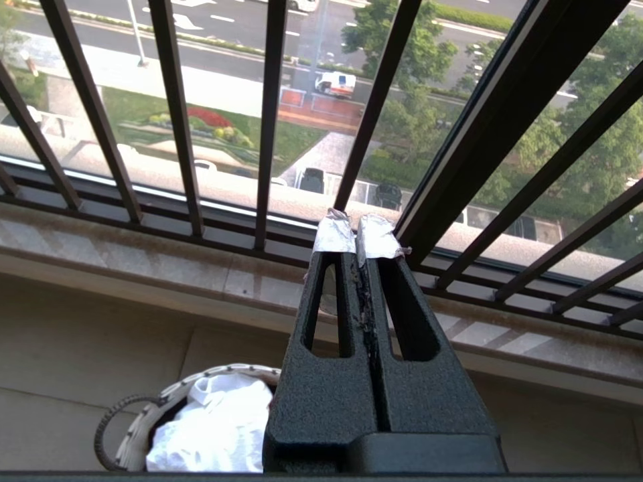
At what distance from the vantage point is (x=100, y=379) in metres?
0.842

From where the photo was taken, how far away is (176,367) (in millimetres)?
866

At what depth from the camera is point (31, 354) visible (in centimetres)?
84.7

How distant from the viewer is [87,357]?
0.855 metres

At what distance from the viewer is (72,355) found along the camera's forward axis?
854 mm

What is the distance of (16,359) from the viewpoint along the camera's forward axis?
33.11 inches

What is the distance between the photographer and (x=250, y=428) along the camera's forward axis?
612 mm

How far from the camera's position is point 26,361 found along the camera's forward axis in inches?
33.09
